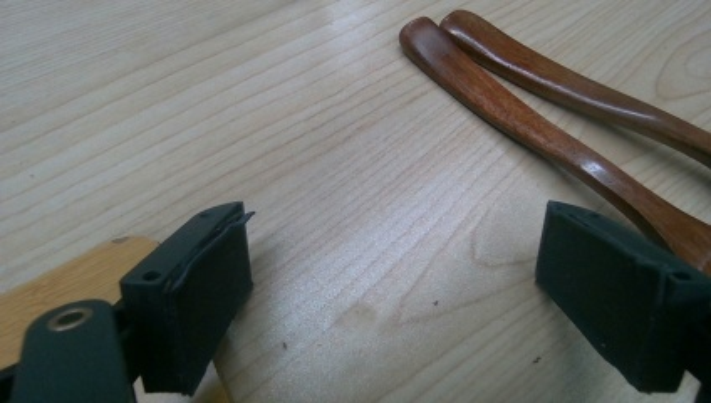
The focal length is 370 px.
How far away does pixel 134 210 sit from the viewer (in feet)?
0.365

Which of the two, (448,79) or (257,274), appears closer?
(257,274)

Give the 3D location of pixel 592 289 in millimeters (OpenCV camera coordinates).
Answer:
(46, 17, 69)

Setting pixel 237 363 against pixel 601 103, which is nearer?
pixel 237 363

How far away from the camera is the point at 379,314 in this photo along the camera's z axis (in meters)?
0.097

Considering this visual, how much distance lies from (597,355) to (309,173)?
0.095m

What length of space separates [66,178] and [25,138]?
2.5 centimetres

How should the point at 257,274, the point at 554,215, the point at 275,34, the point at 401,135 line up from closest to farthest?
the point at 554,215 < the point at 257,274 < the point at 401,135 < the point at 275,34

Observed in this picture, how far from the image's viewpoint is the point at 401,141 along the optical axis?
124 mm

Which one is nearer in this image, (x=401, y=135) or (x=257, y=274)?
(x=257, y=274)

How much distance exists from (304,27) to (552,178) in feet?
0.368

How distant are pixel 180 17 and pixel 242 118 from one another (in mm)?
65

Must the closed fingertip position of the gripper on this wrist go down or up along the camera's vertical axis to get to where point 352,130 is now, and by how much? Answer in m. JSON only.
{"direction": "up", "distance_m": 0.032}

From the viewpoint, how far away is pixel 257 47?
145 millimetres

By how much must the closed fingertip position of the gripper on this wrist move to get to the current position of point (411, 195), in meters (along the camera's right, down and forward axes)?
(0.008, -0.009, 0.001)

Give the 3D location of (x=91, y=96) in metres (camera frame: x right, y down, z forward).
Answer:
(-0.097, -0.039, 0.133)

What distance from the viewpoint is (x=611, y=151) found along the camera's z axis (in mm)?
122

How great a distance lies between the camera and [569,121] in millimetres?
127

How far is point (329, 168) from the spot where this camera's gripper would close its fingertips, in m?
0.026

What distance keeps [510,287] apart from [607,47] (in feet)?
0.372

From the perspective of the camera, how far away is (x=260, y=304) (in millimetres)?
98

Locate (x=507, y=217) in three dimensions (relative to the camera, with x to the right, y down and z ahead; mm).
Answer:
(46, 5, 111)

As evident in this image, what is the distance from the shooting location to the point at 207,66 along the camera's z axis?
14.0 centimetres

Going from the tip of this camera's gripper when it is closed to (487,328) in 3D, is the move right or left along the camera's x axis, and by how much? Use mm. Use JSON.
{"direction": "right", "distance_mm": 25}

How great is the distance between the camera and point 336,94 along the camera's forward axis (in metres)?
0.133

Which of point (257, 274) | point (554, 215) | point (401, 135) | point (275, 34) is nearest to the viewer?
point (554, 215)

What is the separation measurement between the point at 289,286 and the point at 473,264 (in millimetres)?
52
